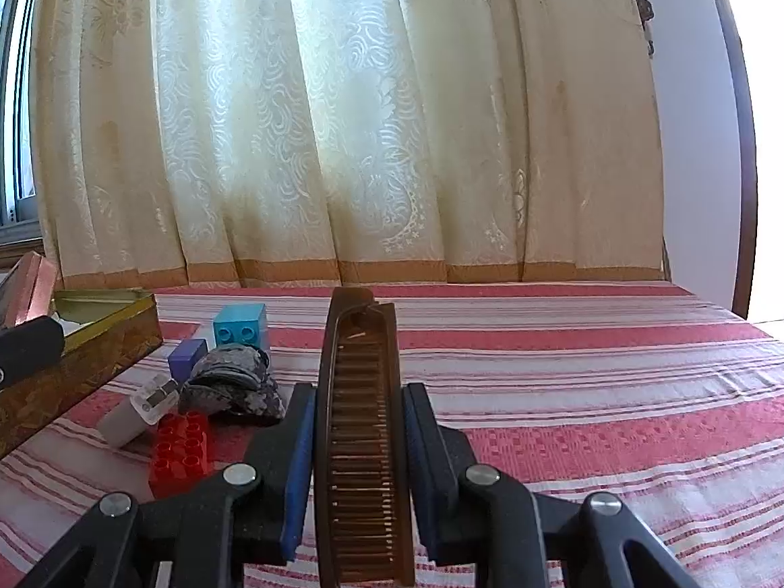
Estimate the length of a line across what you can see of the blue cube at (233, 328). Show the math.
Actual span ≈ 3.6 cm
Endpoints: (213, 330), (267, 327)
Span in pixels = √((267 - 213)² + (330 - 327)²) = 54 px
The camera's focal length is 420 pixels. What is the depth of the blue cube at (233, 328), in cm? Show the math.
Distance from the camera = focal length × actual span / span in pixels = 420 × 3.6 / 54 = 28.0 cm
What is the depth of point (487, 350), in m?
0.35
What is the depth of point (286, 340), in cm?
40.0
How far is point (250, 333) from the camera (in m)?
0.26
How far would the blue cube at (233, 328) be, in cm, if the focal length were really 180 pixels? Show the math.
Distance from the camera = focal length × actual span / span in pixels = 180 × 3.6 / 54 = 12.0 cm
